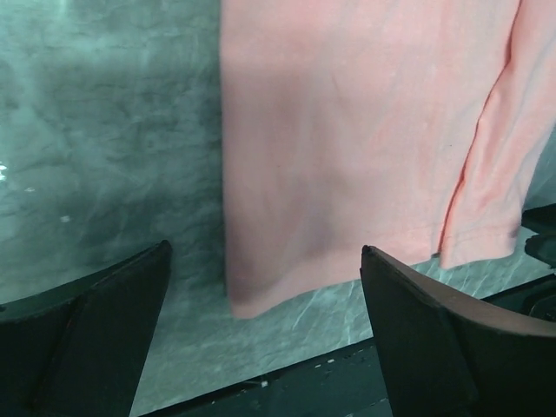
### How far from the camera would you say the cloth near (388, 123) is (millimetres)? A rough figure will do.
182mm

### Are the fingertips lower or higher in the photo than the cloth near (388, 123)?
lower

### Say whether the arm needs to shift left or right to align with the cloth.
right

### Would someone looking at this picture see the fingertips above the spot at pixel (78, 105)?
no

